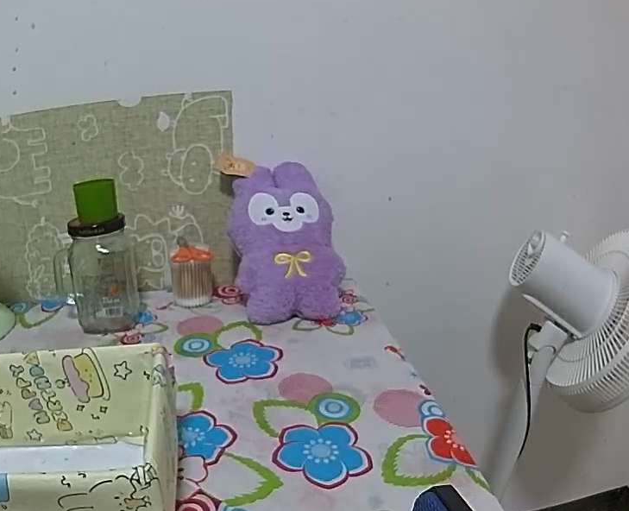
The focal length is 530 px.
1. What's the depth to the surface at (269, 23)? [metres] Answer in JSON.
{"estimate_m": 0.70}
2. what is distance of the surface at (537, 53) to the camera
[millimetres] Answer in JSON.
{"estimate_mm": 797}
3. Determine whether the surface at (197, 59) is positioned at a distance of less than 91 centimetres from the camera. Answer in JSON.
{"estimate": true}
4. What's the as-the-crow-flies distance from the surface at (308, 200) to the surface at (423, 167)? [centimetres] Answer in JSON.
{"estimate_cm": 22}
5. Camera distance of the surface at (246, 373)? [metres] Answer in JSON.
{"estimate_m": 0.54}
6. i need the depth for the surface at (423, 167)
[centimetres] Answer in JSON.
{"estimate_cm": 81}
